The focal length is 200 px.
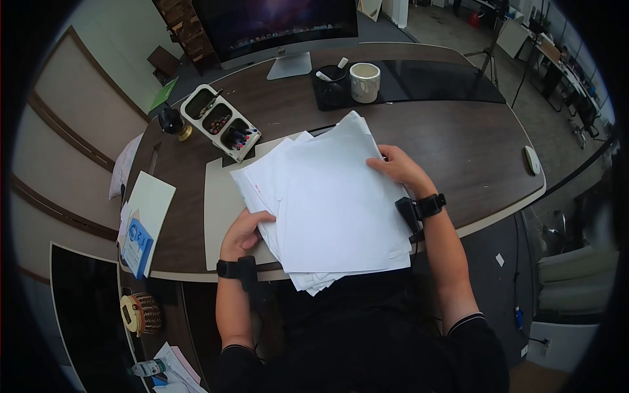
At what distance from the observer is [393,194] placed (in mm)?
414

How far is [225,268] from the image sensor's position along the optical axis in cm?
35.0

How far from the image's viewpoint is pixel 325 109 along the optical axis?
0.558m

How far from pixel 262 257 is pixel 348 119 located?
355mm

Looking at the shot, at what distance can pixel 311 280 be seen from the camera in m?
0.370

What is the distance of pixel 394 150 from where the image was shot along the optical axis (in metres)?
0.372

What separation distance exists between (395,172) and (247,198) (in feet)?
0.969

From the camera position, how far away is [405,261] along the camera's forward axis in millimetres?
379

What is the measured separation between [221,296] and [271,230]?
180 millimetres

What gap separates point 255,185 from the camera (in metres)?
0.437

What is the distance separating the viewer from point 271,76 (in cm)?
64.7

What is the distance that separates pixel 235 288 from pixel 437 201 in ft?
1.371

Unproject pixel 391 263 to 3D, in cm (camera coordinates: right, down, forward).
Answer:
(14.9, 13.3, 37.9)

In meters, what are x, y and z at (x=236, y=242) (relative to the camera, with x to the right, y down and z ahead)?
(-0.161, 0.084, 0.362)

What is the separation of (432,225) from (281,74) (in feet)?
2.292

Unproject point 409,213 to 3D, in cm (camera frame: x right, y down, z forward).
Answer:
(17.3, 2.8, 35.7)

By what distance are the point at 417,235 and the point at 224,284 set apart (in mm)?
405

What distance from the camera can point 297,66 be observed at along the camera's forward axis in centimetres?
64.9
